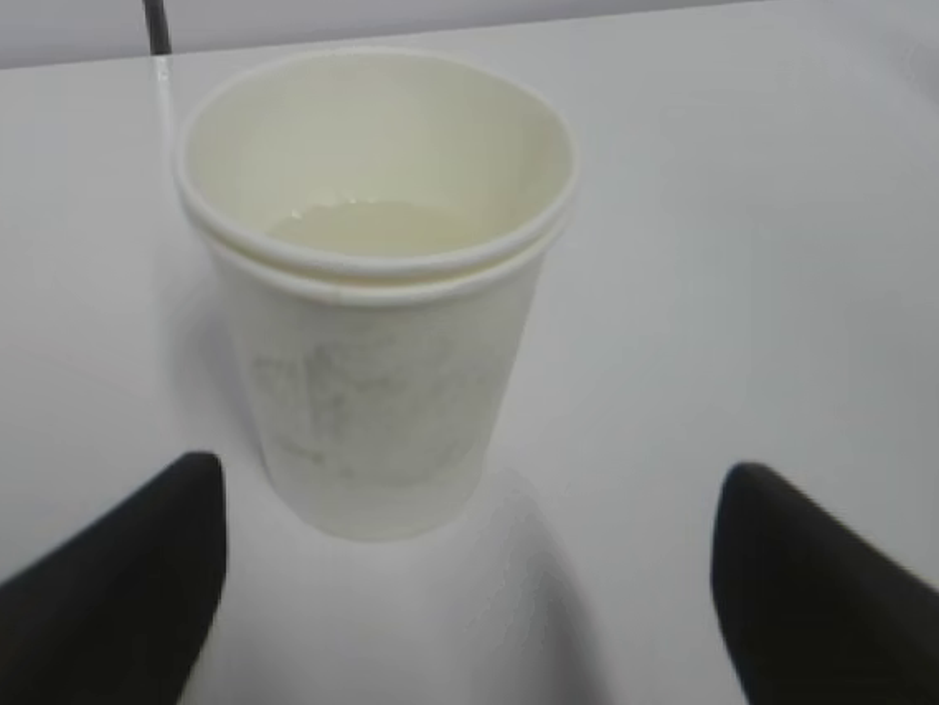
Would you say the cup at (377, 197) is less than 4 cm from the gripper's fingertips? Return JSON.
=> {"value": false}
